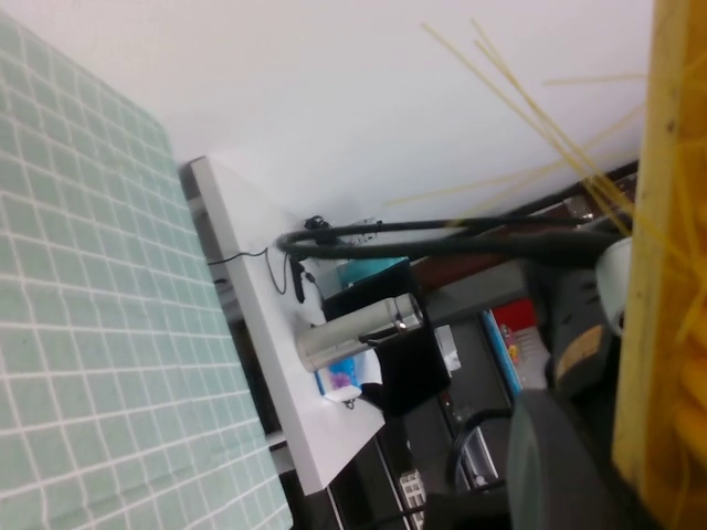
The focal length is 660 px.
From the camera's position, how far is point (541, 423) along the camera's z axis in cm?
9.8

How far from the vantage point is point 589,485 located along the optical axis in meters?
0.08
